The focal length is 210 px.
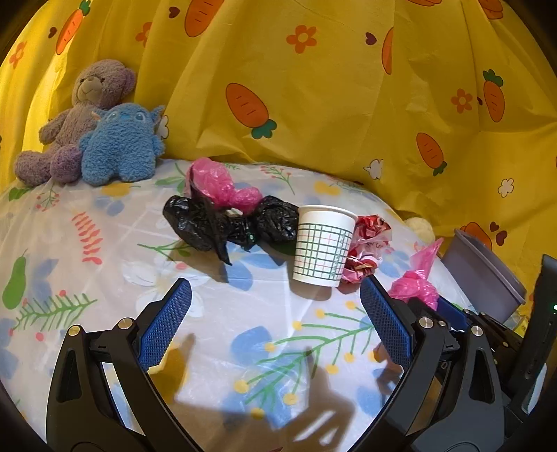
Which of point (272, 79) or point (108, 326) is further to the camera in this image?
point (272, 79)

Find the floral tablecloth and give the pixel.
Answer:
(87, 260)

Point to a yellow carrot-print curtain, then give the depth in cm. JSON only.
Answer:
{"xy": [313, 87], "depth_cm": 39.9}

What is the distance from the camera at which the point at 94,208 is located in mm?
243

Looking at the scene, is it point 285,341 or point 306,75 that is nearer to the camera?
point 285,341

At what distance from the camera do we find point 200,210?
196 mm

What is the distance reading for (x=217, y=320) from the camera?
171mm

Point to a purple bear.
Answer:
(80, 114)

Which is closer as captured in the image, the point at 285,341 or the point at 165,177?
the point at 285,341

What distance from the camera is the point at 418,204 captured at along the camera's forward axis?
0.59m

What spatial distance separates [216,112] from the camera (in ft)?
1.39

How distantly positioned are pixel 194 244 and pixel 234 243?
0.07 m

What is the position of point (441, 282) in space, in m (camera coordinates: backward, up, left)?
(-0.279, -0.108, -0.293)

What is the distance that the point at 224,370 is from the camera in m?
0.13

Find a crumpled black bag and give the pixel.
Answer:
(223,222)

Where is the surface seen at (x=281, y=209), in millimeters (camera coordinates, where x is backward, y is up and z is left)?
(-270, 16, -7)

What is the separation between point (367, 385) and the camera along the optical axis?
0.13m

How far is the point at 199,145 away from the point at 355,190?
1.259 ft

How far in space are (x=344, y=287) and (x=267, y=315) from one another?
0.348 feet

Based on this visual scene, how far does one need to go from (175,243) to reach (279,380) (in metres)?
0.19

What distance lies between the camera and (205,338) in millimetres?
152

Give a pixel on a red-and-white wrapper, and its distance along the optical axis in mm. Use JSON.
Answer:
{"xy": [369, 243], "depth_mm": 243}
